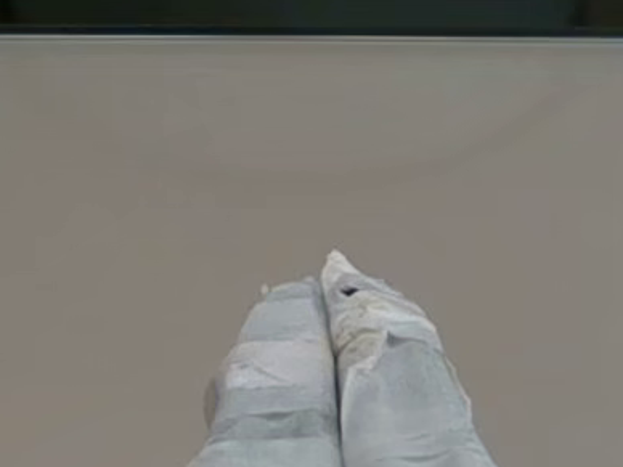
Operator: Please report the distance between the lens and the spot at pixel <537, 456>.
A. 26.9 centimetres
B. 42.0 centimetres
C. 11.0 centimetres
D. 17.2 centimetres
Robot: A. 26.9 centimetres
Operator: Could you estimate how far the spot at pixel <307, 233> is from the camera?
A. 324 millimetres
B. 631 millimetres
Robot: A. 324 millimetres
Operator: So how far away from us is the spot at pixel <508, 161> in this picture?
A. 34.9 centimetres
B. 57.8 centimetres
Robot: A. 34.9 centimetres
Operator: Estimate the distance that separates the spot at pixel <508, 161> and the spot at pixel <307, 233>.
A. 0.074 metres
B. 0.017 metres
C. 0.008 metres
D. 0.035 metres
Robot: A. 0.074 metres
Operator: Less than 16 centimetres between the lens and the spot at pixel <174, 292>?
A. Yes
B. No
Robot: B. No
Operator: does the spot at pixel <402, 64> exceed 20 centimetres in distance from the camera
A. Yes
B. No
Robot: A. Yes
